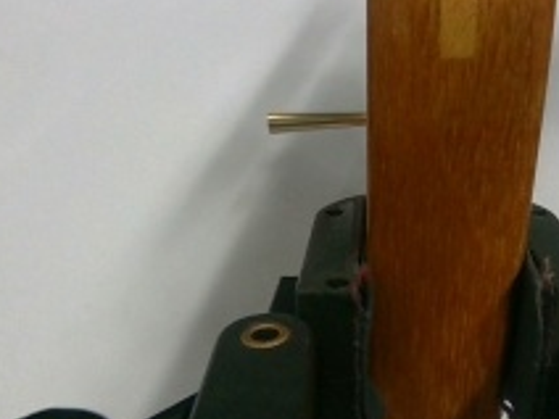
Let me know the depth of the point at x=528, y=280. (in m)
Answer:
About 0.080 metres.
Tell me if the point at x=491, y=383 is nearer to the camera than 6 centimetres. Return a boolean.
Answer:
False
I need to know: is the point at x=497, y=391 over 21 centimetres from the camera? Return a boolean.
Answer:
False
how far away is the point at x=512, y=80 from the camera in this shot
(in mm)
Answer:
About 72 millimetres.
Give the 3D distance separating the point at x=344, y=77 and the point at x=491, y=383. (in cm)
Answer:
About 25.1 centimetres.
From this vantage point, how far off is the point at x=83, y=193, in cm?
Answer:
About 28.3 centimetres.
